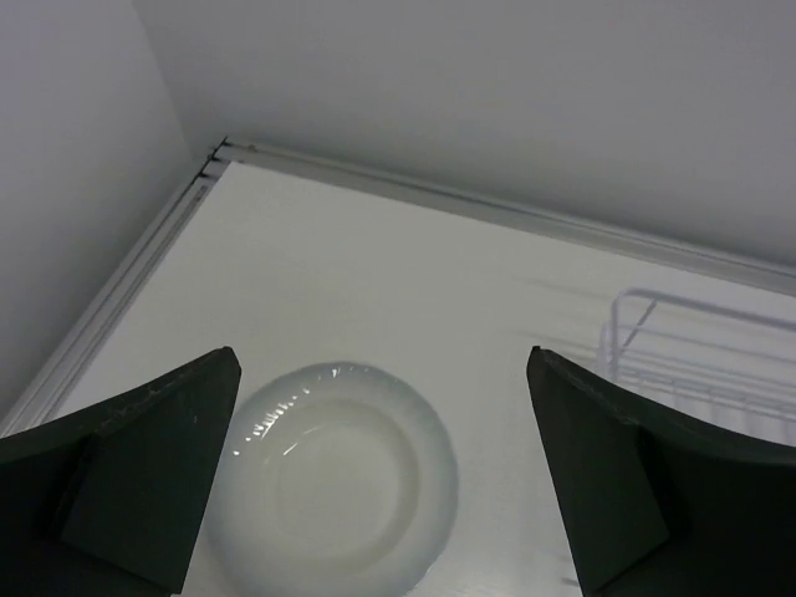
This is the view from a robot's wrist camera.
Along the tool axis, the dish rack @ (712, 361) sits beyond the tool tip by 0.166 metres.
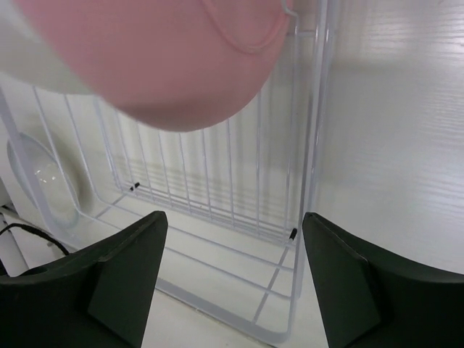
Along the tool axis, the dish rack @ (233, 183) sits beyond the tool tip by 0.125 metres.
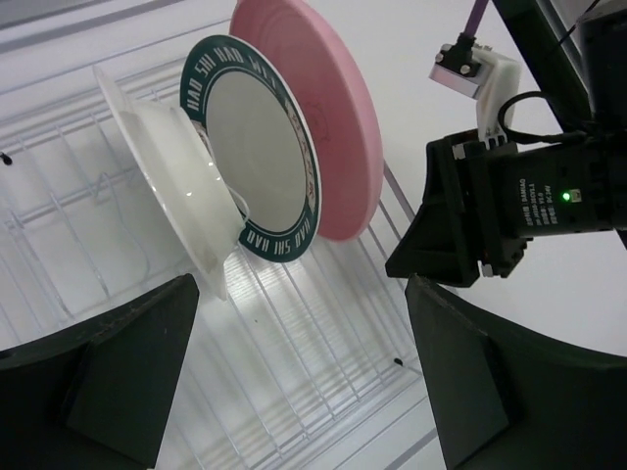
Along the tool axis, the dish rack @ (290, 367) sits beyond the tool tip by 0.063 metres.
